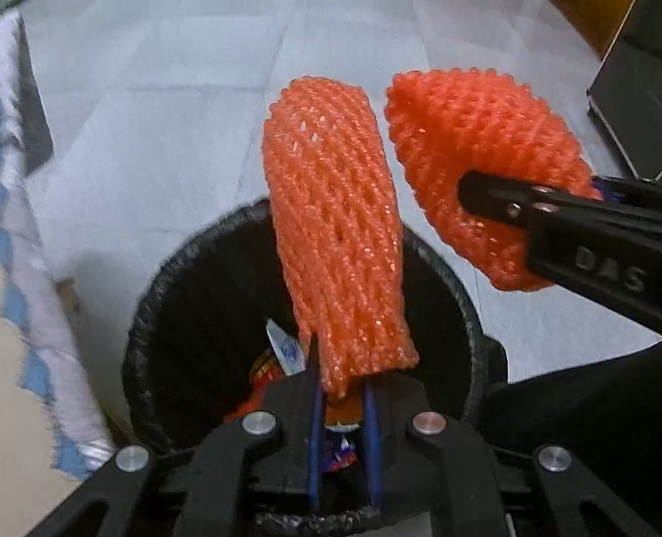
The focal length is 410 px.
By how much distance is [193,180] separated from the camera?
835mm

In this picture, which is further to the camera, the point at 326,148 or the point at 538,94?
the point at 538,94

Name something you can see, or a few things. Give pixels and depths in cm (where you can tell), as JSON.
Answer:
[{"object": "black-lined trash bin", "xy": [181, 290], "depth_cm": 38.9}, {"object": "orange foam fruit net", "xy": [334, 224]}]

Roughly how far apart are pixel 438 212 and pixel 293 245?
83mm

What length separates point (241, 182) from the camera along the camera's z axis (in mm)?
844

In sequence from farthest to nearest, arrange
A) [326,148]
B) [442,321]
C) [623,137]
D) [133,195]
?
1. [623,137]
2. [133,195]
3. [442,321]
4. [326,148]

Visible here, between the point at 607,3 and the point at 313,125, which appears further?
the point at 607,3

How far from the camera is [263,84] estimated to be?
1040mm

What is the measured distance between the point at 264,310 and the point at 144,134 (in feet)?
2.197

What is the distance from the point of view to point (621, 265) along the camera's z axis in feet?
0.255

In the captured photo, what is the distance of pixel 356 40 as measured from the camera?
4.002 feet

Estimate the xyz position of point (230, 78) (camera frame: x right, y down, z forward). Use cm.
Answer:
(-28.9, -53.7, 104.7)

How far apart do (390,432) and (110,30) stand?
1699 mm

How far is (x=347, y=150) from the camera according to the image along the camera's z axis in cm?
12.6

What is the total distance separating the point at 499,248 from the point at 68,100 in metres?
1.273

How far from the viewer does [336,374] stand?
95 mm

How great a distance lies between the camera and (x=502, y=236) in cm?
14.8

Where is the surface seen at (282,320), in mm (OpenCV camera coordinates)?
(-63, 67, 524)
